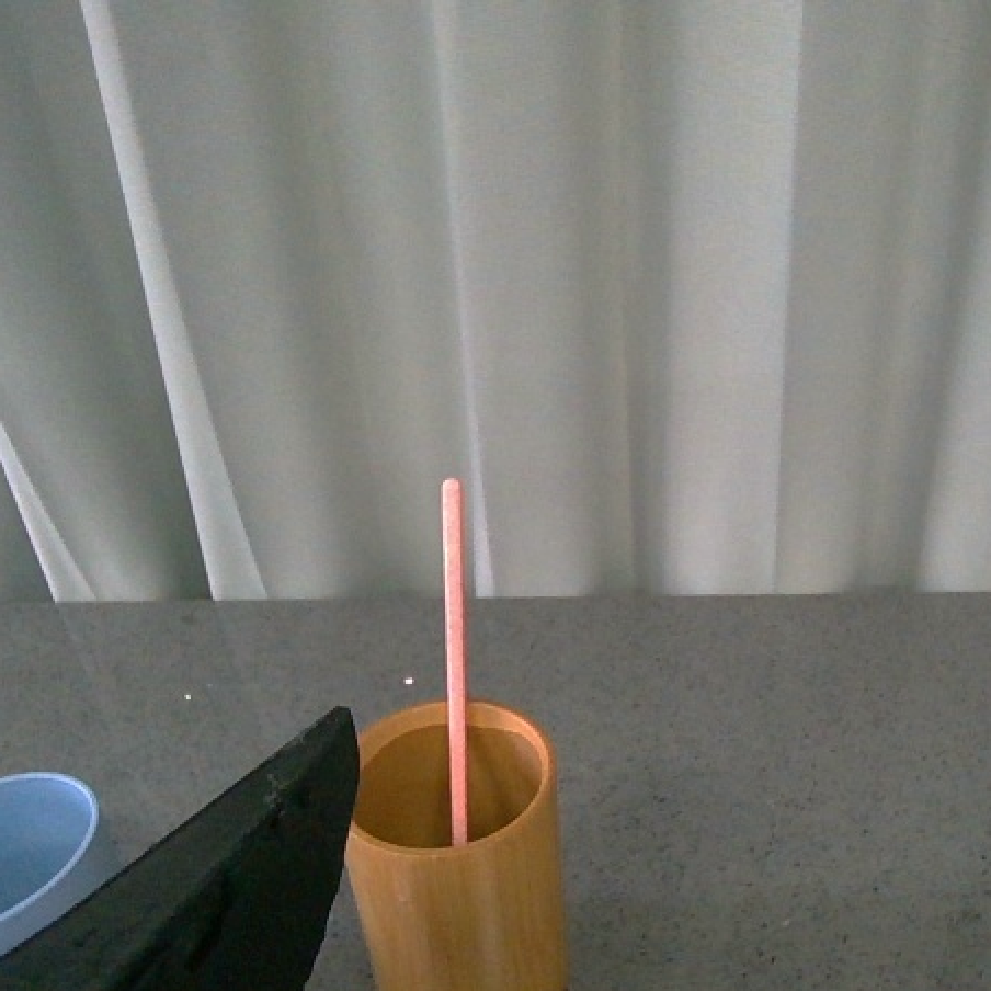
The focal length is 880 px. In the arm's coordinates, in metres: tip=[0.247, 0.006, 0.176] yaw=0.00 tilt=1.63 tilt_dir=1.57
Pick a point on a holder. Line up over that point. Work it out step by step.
Holder: at (459, 900)
Going straight down, the gripper lands: below the image
Gap right in the image ≈ -0.071 m
Gap up in the image ≈ 0.128 m
Image right, in the arm's axes = (cos(yaw), sin(yaw)) = (cos(0.00), sin(0.00)) = (1.000, 0.000)
Image up, in the arm's axes = (-sin(yaw), cos(yaw)) = (0.000, 1.000)
Move = gap right × image right + gap up × image up = -0.071 × (1.000, 0.000) + 0.128 × (0.000, 1.000) = (-0.071, 0.128) m
New position = tip + move = (0.247, 0.006) + (-0.071, 0.128) = (0.176, 0.134) m
Distance to move = √((-0.071)² + 0.128²) = 0.146 m
Lined up before moving (within 0.02 m)? 0.146 ≥ 0.02, so no
